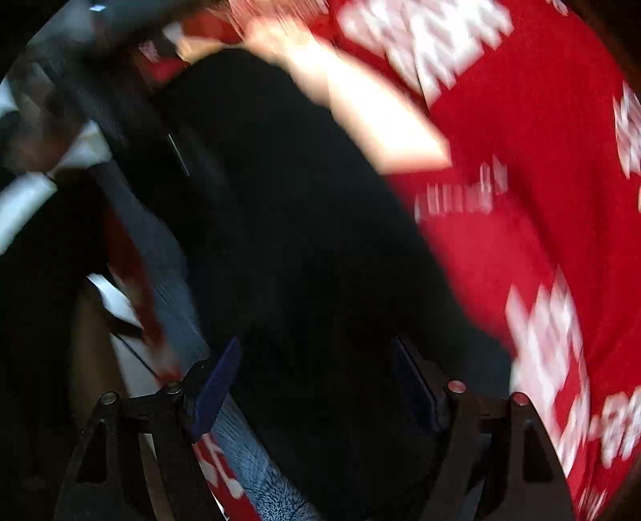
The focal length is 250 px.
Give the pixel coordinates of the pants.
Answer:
(301, 240)

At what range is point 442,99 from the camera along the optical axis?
31.9 centimetres

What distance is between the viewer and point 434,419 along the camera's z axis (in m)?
0.061

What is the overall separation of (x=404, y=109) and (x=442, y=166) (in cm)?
12.7

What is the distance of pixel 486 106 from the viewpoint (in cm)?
26.2

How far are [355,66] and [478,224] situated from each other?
39.6cm

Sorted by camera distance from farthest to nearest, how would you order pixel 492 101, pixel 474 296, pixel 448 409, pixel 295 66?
pixel 295 66 → pixel 492 101 → pixel 474 296 → pixel 448 409

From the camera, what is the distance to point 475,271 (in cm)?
22.1

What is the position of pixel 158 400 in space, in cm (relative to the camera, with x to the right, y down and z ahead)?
(-5.1, 4.2, 6.1)

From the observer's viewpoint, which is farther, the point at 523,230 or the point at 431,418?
the point at 523,230

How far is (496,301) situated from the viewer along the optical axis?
0.688 feet

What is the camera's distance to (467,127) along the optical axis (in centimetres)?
31.0

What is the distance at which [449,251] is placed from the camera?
0.746ft

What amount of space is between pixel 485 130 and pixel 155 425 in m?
0.489

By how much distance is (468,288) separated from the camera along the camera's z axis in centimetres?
21.1

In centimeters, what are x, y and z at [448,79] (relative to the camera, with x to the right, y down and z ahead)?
(23.5, -33.9, 28.8)

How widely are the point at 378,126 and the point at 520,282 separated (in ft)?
0.939

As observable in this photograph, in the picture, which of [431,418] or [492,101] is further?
[492,101]
